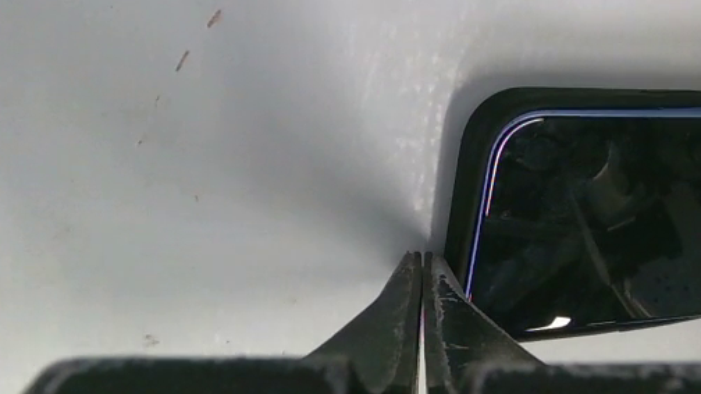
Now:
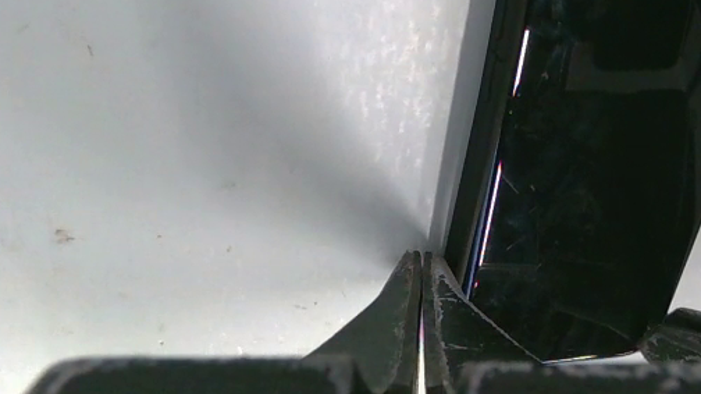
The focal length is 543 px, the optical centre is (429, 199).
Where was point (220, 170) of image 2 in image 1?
[285, 291]
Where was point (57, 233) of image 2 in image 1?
[146, 338]
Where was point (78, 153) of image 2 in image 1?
[174, 277]
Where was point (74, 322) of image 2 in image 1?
out of view
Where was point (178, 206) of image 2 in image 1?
[247, 319]
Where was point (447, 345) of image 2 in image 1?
on the gripper
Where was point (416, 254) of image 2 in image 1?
on the gripper
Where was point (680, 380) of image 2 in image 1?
on the gripper
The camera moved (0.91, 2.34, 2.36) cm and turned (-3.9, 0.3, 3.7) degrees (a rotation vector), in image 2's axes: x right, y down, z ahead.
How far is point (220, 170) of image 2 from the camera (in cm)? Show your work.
Same point in image 1: (285, 291)
Lens distortion: small
Corrected for the turn = (285, 291) rotated by (3.9, -0.3, -3.7) degrees = (288, 263)
Shift in y = 263 - 170 = 93 px
Pixels from centre = 263 - 199 = 64 px
Depth = (focal length · move down - pixels from centre · move ahead) / shift = (543 · 2.34 - 64 · 2.36) / 93 = (1270.62 - 151.04) / 93 = 1119.58 / 93 = 12.0 cm
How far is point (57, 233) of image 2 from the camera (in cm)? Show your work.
Same point in image 1: (146, 338)
Lens distortion: small
Corrected for the turn = (146, 338) rotated by (3.9, -0.3, -3.7) degrees = (155, 317)
Shift in x = 155 - 57 = 98 px
Pixels from centre = 155 - 429 = -274 px
Depth = (focal length · move right - pixels from centre · move ahead) / shift = (543 · 0.91 - (-274) · 2.36) / 98 = (494.13 - (-646.64)) / 98 = 1140.77 / 98 = 11.6 cm
